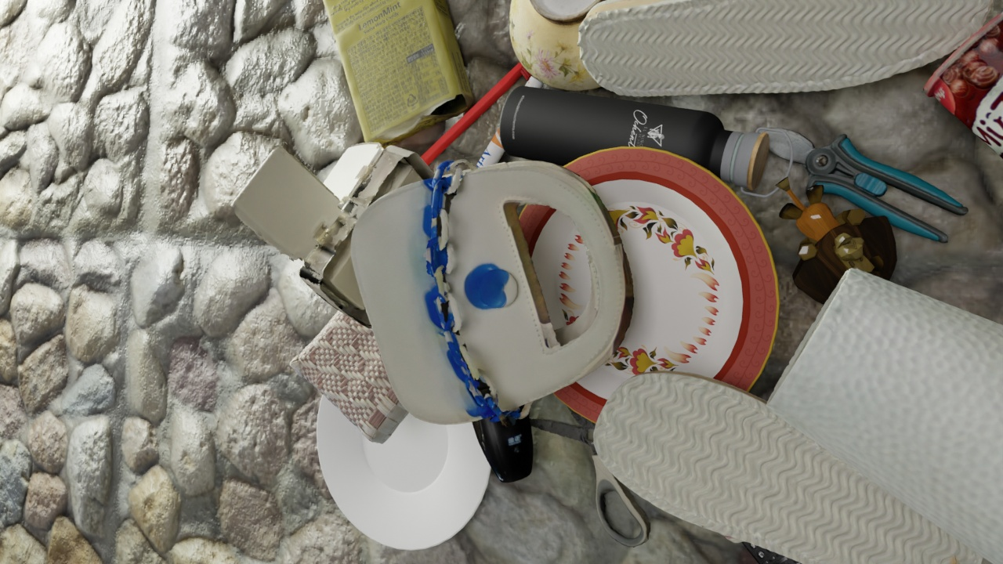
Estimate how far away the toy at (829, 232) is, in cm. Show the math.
Endpoints: (822, 185), (822, 302)
True span ~ 8.2 cm
Span in the image = 302 - 185 = 117 px
Focal length ~ 720 px
Depth = focal length * true span / span in the image = 720 * 8.2 / 117 = 50.5 cm
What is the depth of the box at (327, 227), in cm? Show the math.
Endpoints: (394, 145), (330, 305)
True span ~ 14.6 cm
Span in the image = sqrt((394 - 330)**2 + (305 - 145)**2) = 172 px
Depth = focal length * true span / span in the image = 720 * 14.6 / 172 = 61.1 cm
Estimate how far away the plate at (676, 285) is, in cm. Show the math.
Endpoints: (631, 147), (676, 372)
True span ~ 18.2 cm
Span in the image = sqrt((676 - 631)**2 + (372 - 147)**2) = 229 px
Depth = focal length * true span / span in the image = 720 * 18.2 / 229 = 57.2 cm
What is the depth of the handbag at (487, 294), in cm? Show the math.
Endpoints: (357, 285), (630, 285)
True span ~ 20.6 cm
Span in the image = 630 - 357 = 273 px
Depth = focal length * true span / span in the image = 720 * 20.6 / 273 = 54.3 cm
